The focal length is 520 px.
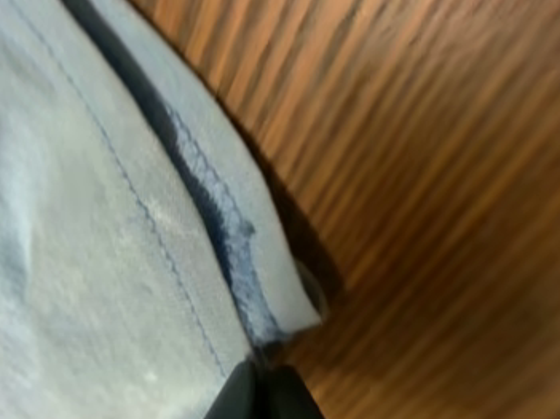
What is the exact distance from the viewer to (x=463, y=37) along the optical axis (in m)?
0.069

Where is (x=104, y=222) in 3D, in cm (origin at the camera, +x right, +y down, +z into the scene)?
(-3.7, 0.3, 10.7)

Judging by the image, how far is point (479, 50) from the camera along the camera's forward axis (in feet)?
0.227

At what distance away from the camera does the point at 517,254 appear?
0.080 meters

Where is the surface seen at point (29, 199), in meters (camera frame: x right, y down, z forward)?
(-0.056, -0.002, 0.114)

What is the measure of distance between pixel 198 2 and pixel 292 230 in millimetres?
42

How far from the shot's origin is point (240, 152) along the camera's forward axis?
0.090 metres

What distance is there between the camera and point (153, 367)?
121 mm

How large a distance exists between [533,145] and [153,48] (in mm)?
62

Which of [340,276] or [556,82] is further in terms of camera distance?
[340,276]

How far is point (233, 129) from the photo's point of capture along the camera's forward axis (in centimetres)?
8.9

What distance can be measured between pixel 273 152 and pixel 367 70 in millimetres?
22

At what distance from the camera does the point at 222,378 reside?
113 millimetres

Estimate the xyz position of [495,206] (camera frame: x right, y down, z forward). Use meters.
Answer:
(0.032, -0.001, 0.078)

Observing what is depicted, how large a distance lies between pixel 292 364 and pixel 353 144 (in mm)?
52

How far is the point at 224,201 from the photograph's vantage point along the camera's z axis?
0.315ft

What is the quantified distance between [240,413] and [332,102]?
0.157 feet

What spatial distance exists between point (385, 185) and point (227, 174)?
28mm

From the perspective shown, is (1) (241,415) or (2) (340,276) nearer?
(1) (241,415)

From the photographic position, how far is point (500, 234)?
0.080 meters
